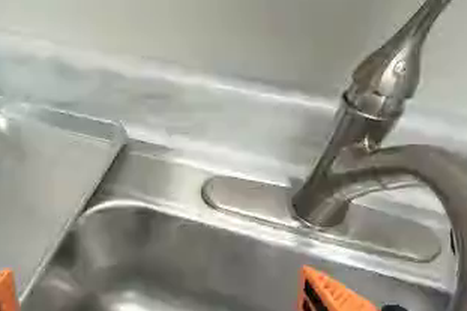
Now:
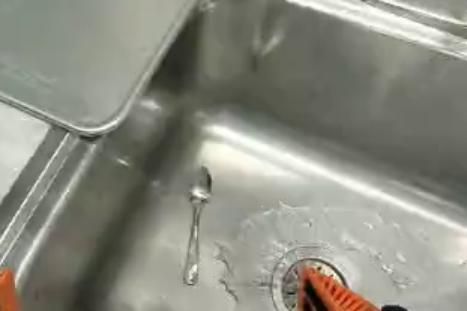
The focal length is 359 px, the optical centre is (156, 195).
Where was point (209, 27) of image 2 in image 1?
[96, 233]
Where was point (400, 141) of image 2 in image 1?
[279, 310]
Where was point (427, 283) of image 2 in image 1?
out of view
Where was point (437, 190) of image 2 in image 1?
out of view
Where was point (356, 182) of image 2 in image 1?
out of view
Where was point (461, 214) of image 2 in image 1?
out of view
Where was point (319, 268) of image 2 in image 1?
out of view
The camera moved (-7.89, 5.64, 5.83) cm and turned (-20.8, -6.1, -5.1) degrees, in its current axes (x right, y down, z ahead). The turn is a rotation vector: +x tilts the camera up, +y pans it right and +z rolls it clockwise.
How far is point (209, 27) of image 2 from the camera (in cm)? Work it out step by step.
Match in image 1: (96, 233)
Lens distortion: small
Corrected for the turn = (96, 233) rotated by (20.8, 6.1, 5.1) degrees = (137, 97)
Disparity in x = 137 − 209 = -72 px
Pixels from centre = 137 − 156 = -19 px
Depth = (focal length × move right − pixels from centre × move ahead) ÷ disparity = (359 × (-7.89) − (-19) × 5.83) ÷ (-72) = (-2832.51 − (-110.77)) ÷ (-72) = -2721.74 ÷ (-72) = 37.8 cm
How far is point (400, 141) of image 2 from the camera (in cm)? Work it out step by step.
Match in image 1: (279, 310)
Lens distortion: small
Corrected for the turn = (279, 310) rotated by (20.8, 6.1, 5.1) degrees = (311, 190)
Disparity in x = 311 − 400 = -89 px
Pixels from centre = 311 − 156 = 155 px
Depth = (focal length × move right − pixels from centre × move ahead) ÷ disparity = (359 × (-7.89) − 155 × 5.83) ÷ (-89) = (-2832.51 − 903.65) ÷ (-89) = -3736.16 ÷ (-89) = 42.0 cm
